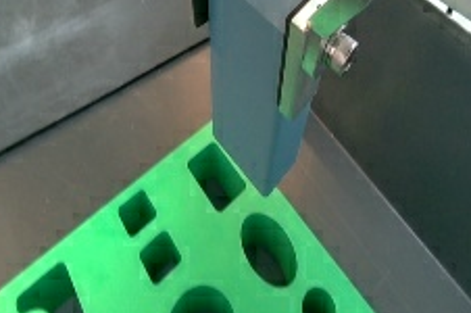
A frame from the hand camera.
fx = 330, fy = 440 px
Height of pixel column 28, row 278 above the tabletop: 5 cm
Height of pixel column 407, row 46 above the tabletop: 11 cm
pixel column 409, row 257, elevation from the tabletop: 0 cm
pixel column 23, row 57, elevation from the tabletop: 5 cm
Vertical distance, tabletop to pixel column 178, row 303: 4 cm
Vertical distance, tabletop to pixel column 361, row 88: 6 cm
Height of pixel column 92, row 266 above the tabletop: 5 cm
